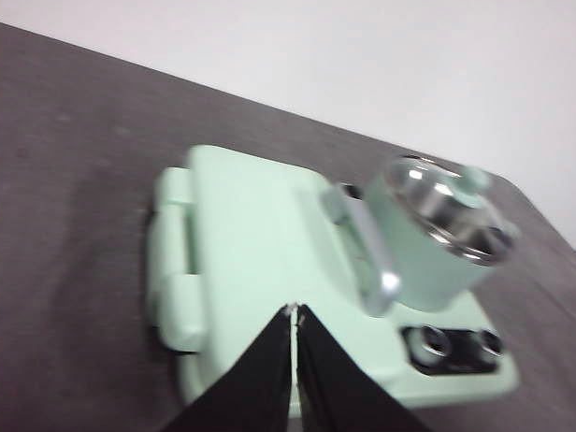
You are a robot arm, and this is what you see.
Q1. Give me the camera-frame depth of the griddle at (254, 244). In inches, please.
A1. Its depth is about 13.7 in.

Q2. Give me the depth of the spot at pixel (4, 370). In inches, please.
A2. Its depth is about 11.2 in.

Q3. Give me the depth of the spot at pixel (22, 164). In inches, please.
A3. Its depth is about 16.5 in.

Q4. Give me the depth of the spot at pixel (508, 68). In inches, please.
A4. Its depth is about 33.8 in.

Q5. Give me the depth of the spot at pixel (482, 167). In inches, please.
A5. Its depth is about 41.7 in.

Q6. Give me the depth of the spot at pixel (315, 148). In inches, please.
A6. Its depth is about 28.8 in.

